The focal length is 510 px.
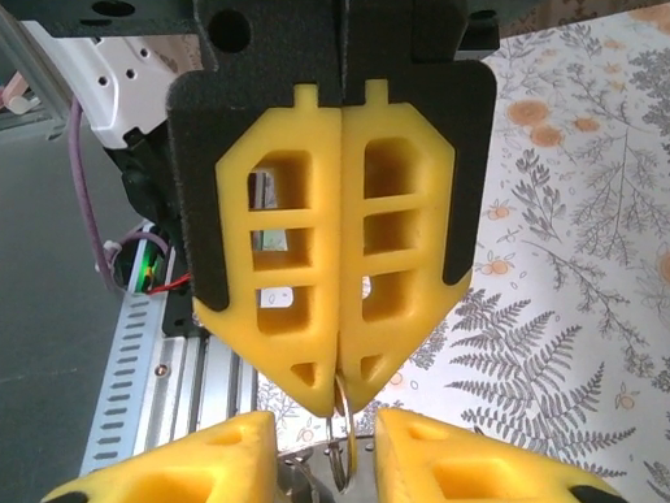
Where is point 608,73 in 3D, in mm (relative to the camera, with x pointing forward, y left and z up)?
(519, -279, 182)

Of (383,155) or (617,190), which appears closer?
(383,155)

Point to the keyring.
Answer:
(343, 442)

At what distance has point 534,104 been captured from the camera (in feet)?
1.677

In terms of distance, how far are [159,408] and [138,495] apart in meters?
0.343

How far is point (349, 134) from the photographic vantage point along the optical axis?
0.260 feet

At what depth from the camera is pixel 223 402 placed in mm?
374

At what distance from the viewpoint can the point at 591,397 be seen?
0.326 meters

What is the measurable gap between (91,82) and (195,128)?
0.296 m

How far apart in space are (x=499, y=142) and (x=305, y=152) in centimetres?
44.8

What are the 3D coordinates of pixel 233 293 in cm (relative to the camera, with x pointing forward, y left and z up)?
(8.5, 1.7, -0.7)

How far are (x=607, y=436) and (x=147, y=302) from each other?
1.196ft

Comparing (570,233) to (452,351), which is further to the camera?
(570,233)

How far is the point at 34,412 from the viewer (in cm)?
40.0

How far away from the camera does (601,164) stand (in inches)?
17.51

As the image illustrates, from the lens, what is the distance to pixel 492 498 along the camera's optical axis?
0.074m

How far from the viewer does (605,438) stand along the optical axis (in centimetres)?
30.9

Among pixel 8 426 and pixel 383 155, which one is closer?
pixel 383 155
